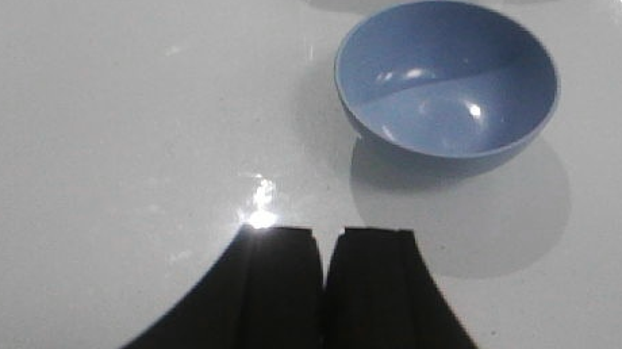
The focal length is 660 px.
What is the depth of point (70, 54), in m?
0.496
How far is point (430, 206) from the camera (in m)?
0.408
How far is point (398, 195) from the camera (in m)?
0.413
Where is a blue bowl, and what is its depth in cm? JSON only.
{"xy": [445, 80], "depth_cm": 46.1}
